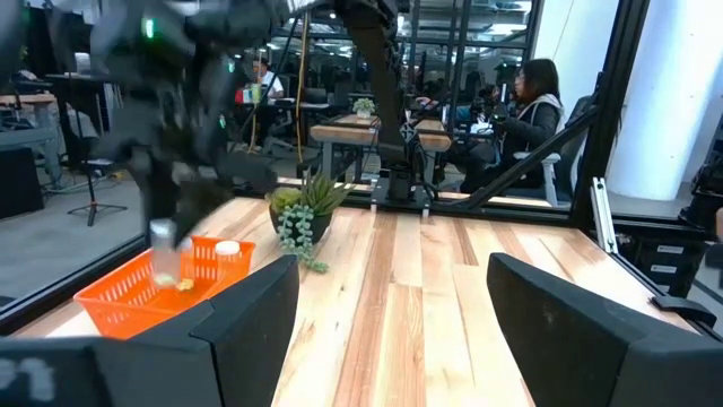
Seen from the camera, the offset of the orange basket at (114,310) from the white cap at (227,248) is 3 inches to the left, 2 inches down and 4 inches back.
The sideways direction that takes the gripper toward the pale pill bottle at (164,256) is left.
